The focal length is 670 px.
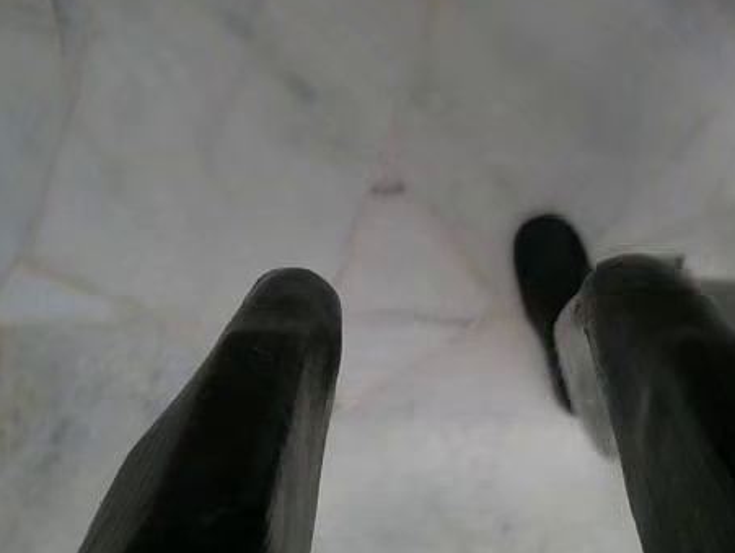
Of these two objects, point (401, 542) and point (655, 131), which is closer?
point (655, 131)

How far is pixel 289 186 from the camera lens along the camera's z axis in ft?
2.253

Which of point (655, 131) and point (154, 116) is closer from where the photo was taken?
point (655, 131)

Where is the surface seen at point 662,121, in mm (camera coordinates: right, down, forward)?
(282, -148, 608)

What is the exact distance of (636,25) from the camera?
604mm

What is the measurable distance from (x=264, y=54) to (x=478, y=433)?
0.444 m

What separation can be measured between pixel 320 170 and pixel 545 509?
0.420 m

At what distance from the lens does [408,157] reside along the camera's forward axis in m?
0.655

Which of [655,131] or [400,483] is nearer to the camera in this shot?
[655,131]

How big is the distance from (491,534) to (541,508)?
6.2 centimetres

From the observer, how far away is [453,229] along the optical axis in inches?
25.74

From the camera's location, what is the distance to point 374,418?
702mm

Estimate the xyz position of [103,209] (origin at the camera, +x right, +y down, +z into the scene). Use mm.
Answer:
(-287, -73, 739)

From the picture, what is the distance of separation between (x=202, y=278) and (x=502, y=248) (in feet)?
1.036

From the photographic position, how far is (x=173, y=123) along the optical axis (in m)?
0.707

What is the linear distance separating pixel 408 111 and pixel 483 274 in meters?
0.178

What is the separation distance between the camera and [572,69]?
618mm

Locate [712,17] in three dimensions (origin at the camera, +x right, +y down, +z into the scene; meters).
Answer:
(0.325, -0.244, 0.591)

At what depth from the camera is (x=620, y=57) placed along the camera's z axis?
0.610m

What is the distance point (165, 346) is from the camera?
28.48 inches

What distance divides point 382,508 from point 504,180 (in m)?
0.373
